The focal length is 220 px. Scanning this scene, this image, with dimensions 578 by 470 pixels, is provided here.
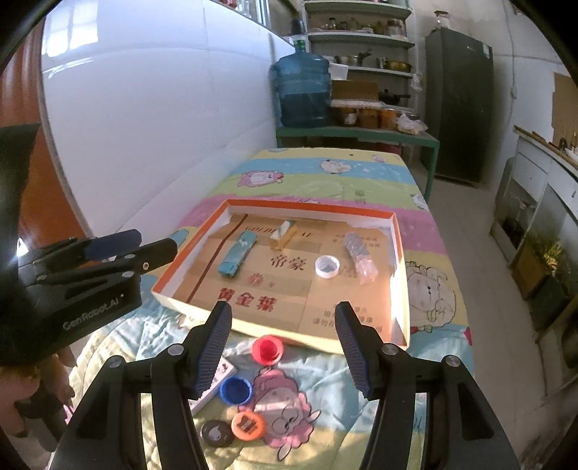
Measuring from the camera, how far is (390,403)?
0.160ft

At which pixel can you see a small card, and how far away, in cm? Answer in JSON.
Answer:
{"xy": [222, 376], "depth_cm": 18.4}

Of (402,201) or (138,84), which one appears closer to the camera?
(138,84)

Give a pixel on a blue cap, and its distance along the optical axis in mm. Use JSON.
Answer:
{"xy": [236, 391], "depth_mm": 179}

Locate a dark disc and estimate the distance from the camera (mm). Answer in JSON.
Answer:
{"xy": [216, 432], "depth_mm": 139}

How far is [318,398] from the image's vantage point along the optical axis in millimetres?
170

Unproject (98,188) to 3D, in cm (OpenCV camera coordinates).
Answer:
(-27.6, -8.7, 23.4)

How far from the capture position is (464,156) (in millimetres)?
1410

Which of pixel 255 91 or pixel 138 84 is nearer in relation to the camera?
pixel 138 84

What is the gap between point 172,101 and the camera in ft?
1.116

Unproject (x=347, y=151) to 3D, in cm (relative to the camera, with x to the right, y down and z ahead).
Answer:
(20.6, -31.7, 66.7)

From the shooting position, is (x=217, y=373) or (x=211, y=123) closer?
(x=217, y=373)

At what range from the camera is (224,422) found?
152mm

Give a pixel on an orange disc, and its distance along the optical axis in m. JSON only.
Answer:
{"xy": [248, 424], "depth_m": 0.146}

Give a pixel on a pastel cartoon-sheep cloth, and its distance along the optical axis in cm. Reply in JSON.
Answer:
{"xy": [325, 181], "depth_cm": 49.5}

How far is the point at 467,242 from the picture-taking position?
1.012 metres

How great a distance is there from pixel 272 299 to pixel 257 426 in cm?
14.8

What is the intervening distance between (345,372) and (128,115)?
471mm

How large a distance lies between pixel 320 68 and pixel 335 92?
16.9 centimetres

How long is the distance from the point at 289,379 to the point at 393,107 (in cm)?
203.3

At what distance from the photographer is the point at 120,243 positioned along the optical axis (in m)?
0.157

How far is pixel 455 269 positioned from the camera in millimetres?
884

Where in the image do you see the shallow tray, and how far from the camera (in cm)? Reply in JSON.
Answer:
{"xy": [396, 253], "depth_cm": 28.1}
